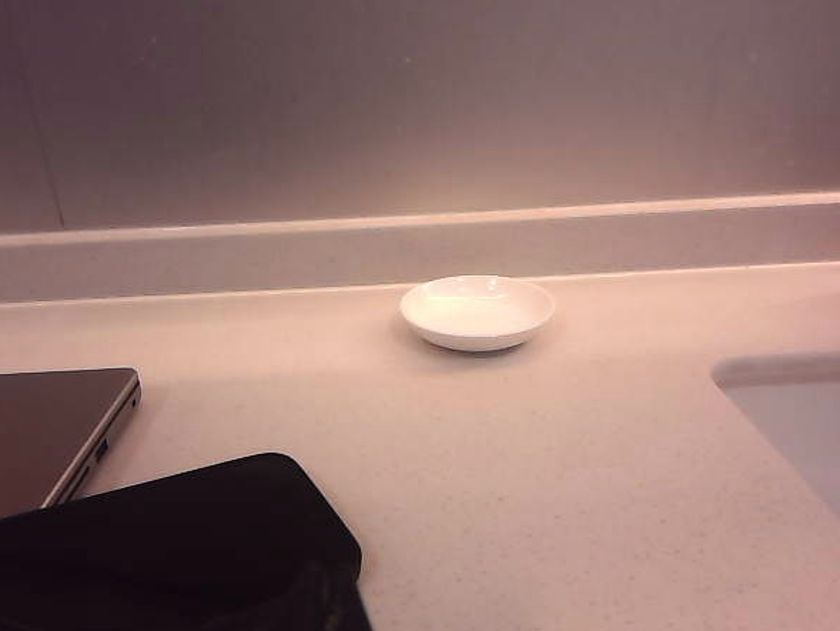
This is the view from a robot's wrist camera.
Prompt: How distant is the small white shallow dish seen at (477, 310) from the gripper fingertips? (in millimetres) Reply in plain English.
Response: Distance from the fingertips to the small white shallow dish seen at (477, 310): 364 millimetres.

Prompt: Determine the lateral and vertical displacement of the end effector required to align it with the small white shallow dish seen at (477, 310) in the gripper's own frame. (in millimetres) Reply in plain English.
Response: The in-plane displacement from the gripper axis to the small white shallow dish seen at (477, 310) amounts to 61 millimetres to the right and 135 millimetres down.

